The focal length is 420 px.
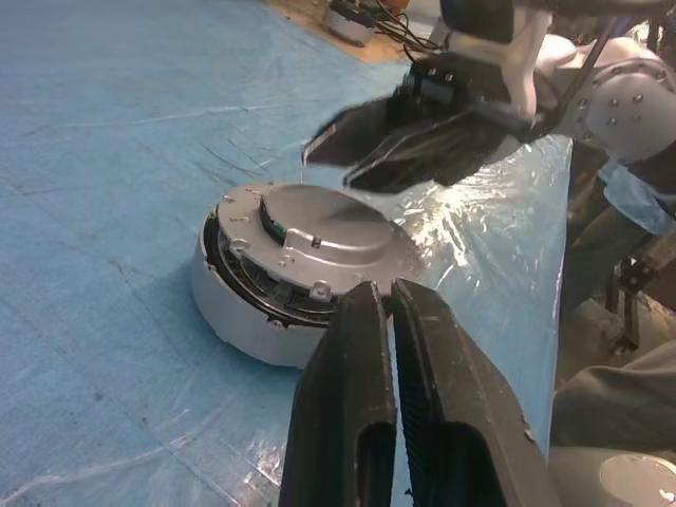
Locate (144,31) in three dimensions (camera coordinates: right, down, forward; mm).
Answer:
(-190, -221, 399)

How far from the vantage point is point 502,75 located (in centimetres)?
19.6

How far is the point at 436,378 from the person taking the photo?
2.57 inches

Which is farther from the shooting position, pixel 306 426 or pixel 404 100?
pixel 404 100

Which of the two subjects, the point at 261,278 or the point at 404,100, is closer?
the point at 261,278

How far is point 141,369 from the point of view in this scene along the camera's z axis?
0.500 feet

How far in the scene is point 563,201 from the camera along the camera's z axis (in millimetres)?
502

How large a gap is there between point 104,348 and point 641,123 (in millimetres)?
304

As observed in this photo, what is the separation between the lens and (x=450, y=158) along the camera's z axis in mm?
196

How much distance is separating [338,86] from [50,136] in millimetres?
351

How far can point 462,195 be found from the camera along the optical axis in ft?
1.28

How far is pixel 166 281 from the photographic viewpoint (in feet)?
0.61

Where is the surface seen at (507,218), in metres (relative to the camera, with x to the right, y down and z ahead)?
(0.161, -0.038, 0.395)

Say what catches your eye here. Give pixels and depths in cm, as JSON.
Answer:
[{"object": "lid", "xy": [316, 227], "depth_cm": 16.5}]

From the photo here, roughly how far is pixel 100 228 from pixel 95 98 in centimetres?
13.4

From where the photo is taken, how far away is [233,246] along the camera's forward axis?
15.5 cm

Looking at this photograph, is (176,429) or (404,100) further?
(404,100)

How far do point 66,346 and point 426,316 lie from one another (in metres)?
0.14
